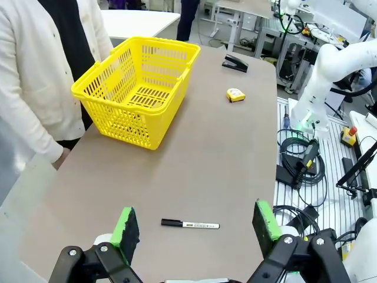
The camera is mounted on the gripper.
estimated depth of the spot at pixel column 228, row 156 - 614mm.
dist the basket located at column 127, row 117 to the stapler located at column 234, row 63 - 628mm.
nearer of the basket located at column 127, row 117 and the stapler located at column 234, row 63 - The basket.
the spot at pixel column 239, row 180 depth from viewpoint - 564mm.
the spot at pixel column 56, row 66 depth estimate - 494mm.
